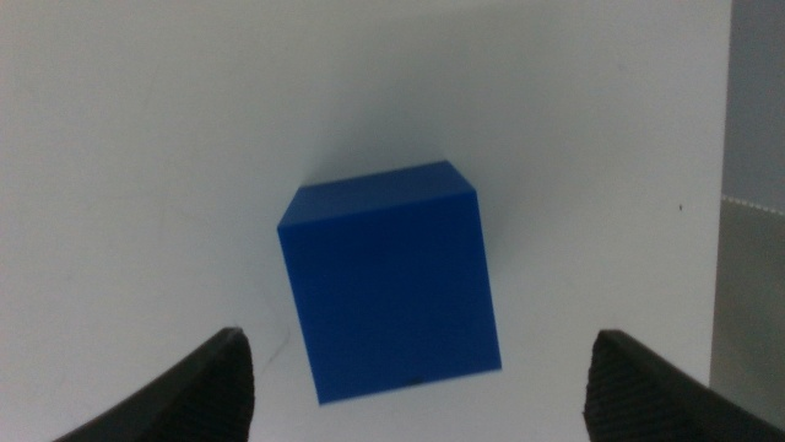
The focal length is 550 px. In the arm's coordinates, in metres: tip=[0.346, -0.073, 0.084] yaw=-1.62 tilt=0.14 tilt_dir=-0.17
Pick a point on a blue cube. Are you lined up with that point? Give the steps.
Blue cube: at (380, 232)
Where the gripper would land: (416, 319)
Gap right in the image ≈ -0.009 m
Gap up in the image ≈ 0.024 m
Image right, in the arm's axes = (cos(yaw), sin(yaw)) = (cos(-1.62), sin(-1.62)) = (-0.049, -0.999)
Image up, in the arm's axes = (-sin(yaw), cos(yaw)) = (0.999, -0.049)
Move = gap right · image right + gap up · image up = -0.009 · (-0.049, -0.999) + 0.024 · (0.999, -0.049) = (0.024, 0.008) m
Goal = tip + move = (0.346, -0.073) + (0.024, 0.008) = (0.370, -0.065) m
Distance to move = √(0.024² + 0.008²) = 0.025 m
Lined up (within 0.02 m)? 0.025 ≥ 0.02, so no
